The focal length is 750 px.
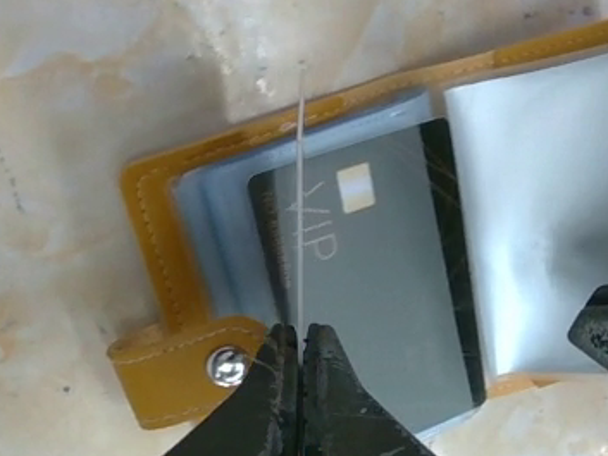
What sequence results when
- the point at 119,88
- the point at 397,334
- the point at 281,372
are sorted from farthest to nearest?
the point at 397,334
the point at 119,88
the point at 281,372

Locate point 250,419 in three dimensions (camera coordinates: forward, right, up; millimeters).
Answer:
(96, -7, -25)

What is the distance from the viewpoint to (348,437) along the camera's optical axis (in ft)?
0.296

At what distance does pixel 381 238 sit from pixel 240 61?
5.5 cm

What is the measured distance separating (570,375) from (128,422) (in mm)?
127

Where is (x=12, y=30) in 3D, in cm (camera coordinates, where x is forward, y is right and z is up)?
(15.4, -6.0, 4.1)

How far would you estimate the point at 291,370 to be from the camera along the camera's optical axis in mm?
119

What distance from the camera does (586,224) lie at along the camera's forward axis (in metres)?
0.204

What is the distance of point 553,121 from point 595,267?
1.73 inches

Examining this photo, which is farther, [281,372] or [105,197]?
[105,197]

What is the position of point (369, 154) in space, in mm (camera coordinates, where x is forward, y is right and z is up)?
(178, 16, 18)

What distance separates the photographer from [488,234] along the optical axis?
199 mm

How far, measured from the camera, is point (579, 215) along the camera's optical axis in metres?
0.203

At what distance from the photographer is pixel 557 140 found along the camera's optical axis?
0.196 metres

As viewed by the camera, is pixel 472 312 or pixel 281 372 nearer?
pixel 281 372

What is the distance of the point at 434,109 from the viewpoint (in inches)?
7.24

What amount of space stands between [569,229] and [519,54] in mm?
50

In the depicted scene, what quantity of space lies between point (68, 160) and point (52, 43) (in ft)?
0.082

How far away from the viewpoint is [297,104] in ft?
0.603

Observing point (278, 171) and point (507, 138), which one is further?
point (507, 138)

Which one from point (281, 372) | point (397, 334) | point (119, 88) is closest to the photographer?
point (281, 372)

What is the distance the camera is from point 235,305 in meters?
0.176
